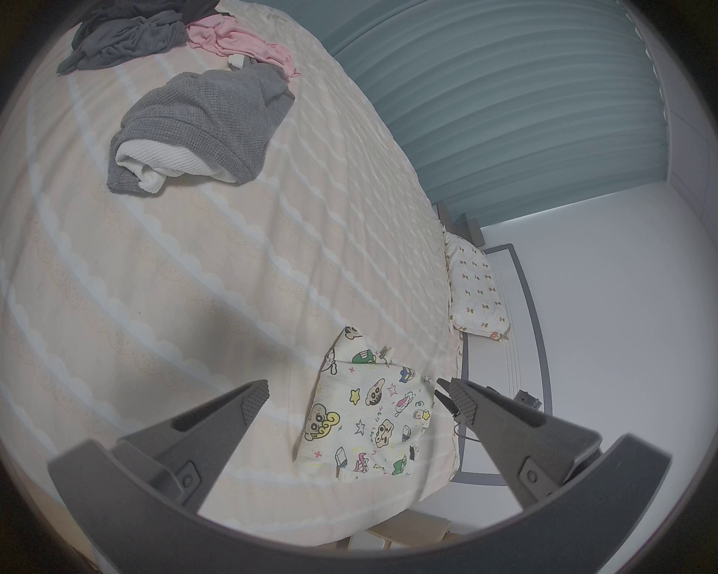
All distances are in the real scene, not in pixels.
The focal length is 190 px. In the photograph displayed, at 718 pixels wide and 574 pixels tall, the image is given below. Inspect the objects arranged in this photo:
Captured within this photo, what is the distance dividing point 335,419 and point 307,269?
19.3 centimetres

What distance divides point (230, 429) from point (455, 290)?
1.039 m

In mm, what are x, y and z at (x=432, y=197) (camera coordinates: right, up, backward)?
(616, 733, -1442)

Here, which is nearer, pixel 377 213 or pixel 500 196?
pixel 377 213

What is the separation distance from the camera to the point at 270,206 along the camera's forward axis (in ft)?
0.761

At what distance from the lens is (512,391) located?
0.723m

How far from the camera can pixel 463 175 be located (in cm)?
120.7

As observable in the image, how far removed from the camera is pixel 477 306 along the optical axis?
0.896 meters

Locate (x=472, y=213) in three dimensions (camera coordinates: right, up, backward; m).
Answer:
(0.988, 0.632, -1.458)

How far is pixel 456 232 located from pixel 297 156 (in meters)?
1.549

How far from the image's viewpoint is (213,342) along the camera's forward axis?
0.504 feet

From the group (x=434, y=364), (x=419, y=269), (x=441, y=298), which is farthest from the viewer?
(x=441, y=298)

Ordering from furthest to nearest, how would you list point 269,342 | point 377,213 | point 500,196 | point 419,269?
point 500,196, point 419,269, point 377,213, point 269,342

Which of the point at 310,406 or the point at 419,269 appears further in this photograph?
the point at 419,269

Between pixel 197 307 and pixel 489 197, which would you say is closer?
pixel 197 307

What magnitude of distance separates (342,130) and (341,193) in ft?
0.786

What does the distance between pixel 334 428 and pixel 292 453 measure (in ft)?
0.207

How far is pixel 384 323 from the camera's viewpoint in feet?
1.288

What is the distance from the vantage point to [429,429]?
1.585 feet

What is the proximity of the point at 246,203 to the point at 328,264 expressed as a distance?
0.147 metres

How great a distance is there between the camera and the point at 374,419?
10.09 inches

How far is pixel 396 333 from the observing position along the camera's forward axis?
42.3 centimetres

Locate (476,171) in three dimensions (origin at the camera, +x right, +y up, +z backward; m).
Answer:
(0.874, 0.847, -1.150)
